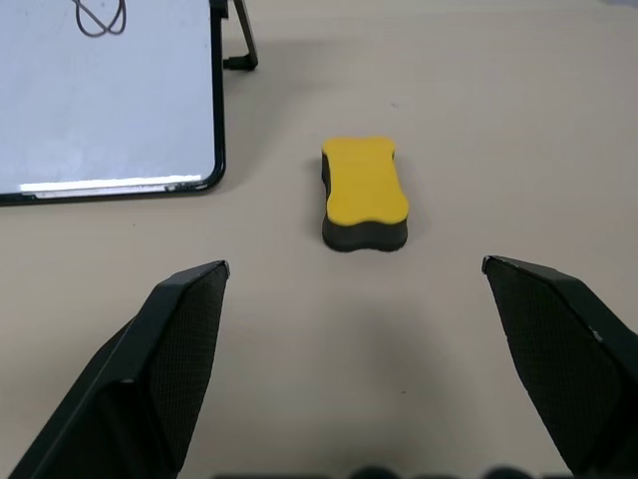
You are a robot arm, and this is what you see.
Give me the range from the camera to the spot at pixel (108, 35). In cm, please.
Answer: Somewhere near 21.0 centimetres.
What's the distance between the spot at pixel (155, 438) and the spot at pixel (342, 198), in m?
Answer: Roughly 0.135 metres in a straight line.
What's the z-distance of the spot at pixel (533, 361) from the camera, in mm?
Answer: That's 81 millimetres.
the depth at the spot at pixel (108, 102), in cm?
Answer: 21.1 centimetres or so.
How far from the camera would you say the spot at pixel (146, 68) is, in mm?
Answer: I'd estimate 210 millimetres.
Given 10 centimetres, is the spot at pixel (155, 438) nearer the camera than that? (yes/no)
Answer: Yes.
